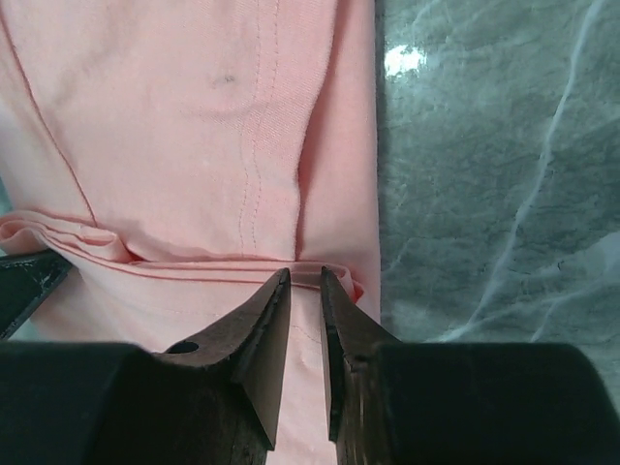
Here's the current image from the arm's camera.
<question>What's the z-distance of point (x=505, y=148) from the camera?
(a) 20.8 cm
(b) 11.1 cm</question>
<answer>(b)</answer>
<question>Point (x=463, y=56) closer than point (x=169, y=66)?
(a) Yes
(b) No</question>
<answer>(a)</answer>
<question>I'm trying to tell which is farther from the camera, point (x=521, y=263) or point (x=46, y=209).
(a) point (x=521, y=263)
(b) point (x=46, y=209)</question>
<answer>(b)</answer>
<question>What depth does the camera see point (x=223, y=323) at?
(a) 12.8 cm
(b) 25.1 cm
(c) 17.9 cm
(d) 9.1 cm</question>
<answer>(d)</answer>
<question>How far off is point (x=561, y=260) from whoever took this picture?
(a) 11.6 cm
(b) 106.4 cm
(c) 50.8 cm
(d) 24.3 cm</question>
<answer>(a)</answer>
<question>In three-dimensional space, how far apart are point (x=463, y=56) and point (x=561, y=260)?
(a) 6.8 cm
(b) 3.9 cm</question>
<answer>(a)</answer>
